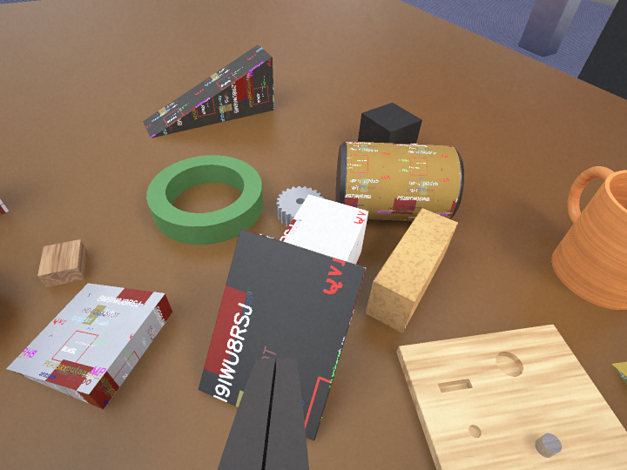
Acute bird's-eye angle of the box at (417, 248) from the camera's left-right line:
57 degrees
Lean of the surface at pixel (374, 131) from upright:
0 degrees
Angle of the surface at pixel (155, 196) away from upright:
90 degrees
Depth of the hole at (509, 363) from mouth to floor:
0.6 cm
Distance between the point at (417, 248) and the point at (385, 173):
7.5 cm
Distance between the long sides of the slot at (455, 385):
0.6 cm
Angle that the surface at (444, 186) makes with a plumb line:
35 degrees
